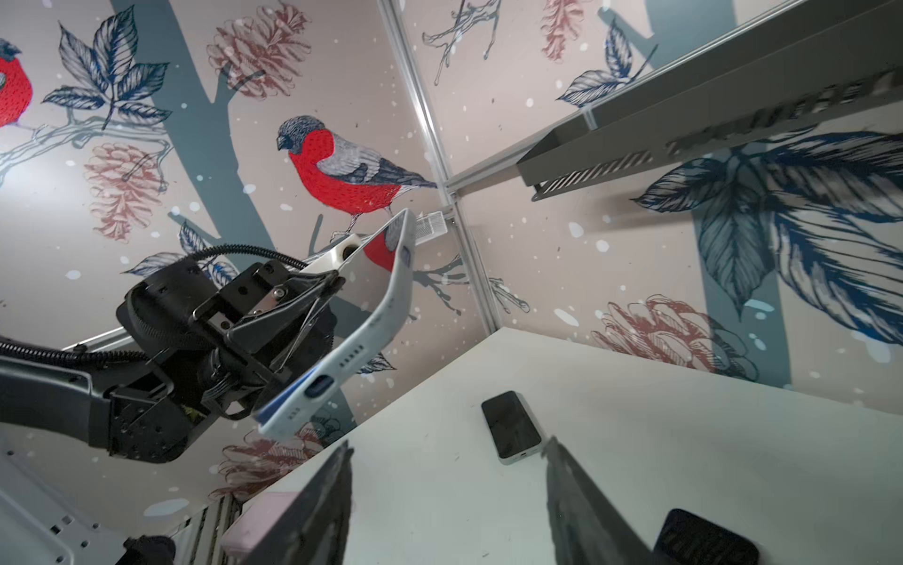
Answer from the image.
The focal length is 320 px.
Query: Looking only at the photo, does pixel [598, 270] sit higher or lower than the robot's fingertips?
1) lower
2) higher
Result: 2) higher
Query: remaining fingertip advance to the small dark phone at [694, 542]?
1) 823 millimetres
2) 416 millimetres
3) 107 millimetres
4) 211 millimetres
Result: 3) 107 millimetres
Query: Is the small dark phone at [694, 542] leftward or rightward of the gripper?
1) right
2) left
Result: 1) right
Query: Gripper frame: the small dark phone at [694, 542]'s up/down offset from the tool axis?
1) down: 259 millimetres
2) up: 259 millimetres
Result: 1) down: 259 millimetres
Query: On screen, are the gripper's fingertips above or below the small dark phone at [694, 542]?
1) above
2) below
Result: 1) above
